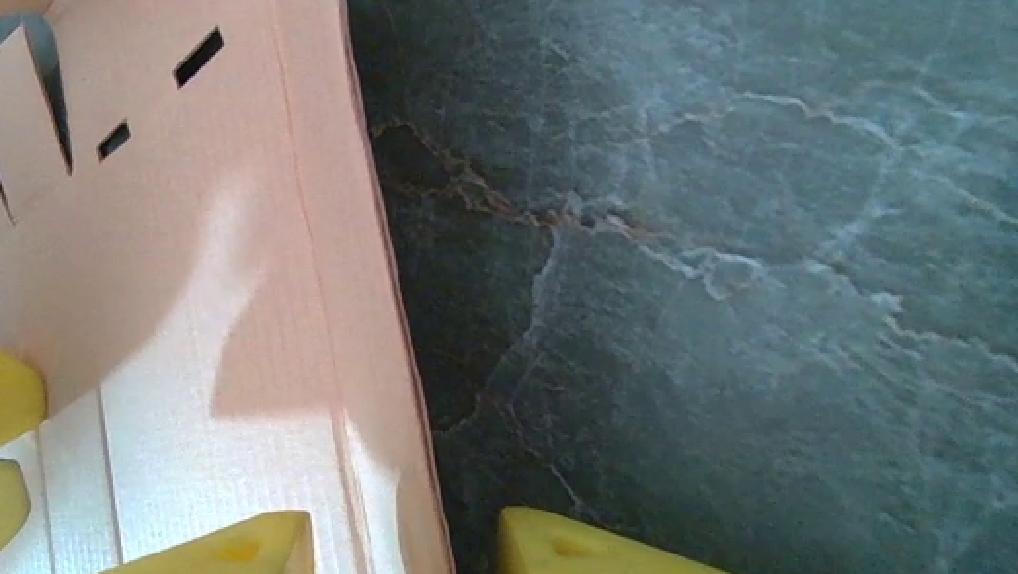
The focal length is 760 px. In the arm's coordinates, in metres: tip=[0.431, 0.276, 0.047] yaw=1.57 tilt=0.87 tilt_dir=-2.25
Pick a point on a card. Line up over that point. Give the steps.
Card: at (201, 286)
Spot straight below the gripper: (513, 505)
Gap right in the image: about -0.074 m
Gap up in the image: about 0.032 m
Image right, in the arm's axes = (cos(yaw), sin(yaw)) = (cos(1.57), sin(1.57)) = (0.001, 1.000)
Image up, in the arm's axes = (-sin(yaw), cos(yaw)) = (-1.000, 0.001)
Move = gap right * image right + gap up * image up = -0.074 * (0.001, 1.000) + 0.032 * (-1.000, 0.001) = (-0.032, -0.074) m
Goal = tip + move = (0.431, 0.276) + (-0.032, -0.074) = (0.399, 0.202) m
Length of the move = sqrt((-0.032)^2 + (-0.074)^2) = 0.081 m
Lined up already (within 0.02 m)? 0.081 >= 0.02, so no
